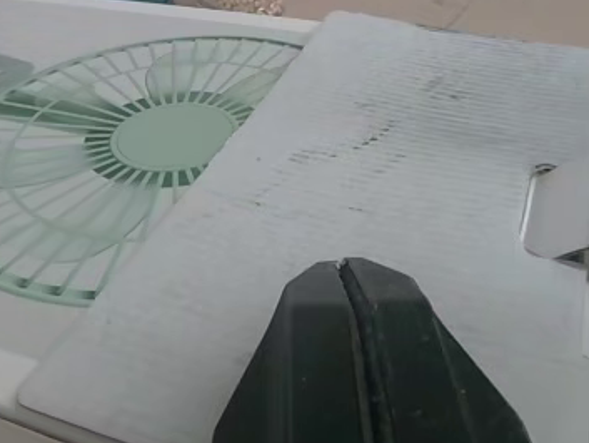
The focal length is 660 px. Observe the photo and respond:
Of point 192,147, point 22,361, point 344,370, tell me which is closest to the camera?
point 344,370

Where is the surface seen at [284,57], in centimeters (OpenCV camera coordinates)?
(-0.3, -4.4, 17.8)

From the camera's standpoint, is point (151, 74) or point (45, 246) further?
point (151, 74)

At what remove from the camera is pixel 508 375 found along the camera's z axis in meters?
0.098

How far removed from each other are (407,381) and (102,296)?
65 mm

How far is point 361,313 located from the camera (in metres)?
0.073

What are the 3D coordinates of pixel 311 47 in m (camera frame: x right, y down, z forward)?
(0.004, -0.047, 0.179)

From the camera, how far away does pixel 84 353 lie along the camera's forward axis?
0.103 metres

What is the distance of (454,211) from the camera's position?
0.419 ft

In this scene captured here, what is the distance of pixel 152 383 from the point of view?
0.321ft

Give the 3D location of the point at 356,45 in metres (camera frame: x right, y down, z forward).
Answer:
(0.016, -0.046, 0.176)

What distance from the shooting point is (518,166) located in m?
0.140

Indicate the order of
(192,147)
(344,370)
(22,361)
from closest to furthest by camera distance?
1. (344,370)
2. (22,361)
3. (192,147)

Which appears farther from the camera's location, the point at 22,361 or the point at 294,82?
the point at 294,82

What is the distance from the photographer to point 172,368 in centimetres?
9.9

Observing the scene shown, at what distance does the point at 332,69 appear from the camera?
0.552 ft

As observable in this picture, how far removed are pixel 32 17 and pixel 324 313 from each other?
18.1 centimetres

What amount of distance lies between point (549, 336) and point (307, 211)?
48mm

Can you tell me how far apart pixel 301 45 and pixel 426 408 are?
13.8 centimetres

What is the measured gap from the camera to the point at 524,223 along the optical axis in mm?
126

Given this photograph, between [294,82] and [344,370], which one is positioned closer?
[344,370]

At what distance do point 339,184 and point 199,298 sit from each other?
0.126 feet

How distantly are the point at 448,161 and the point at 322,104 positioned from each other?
35 mm
